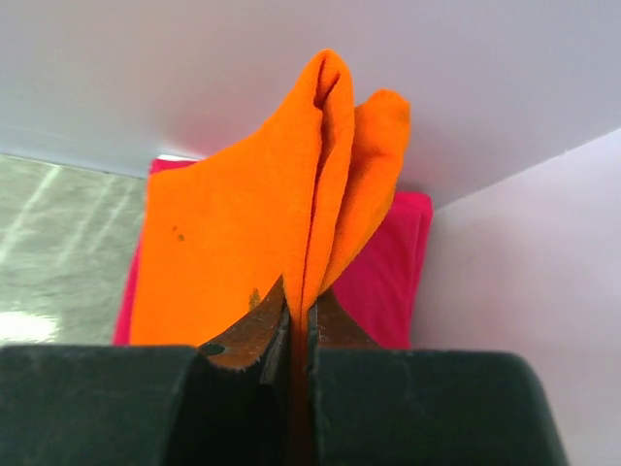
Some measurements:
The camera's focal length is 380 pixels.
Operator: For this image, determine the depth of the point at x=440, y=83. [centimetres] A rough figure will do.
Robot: 20cm
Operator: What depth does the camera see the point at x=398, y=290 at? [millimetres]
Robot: 336mm
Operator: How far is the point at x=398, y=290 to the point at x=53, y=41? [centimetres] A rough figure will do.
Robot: 29cm
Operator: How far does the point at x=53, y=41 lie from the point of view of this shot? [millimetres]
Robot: 194mm
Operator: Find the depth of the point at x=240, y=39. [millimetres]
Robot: 184mm
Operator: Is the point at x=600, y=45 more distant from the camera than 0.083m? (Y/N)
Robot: Y
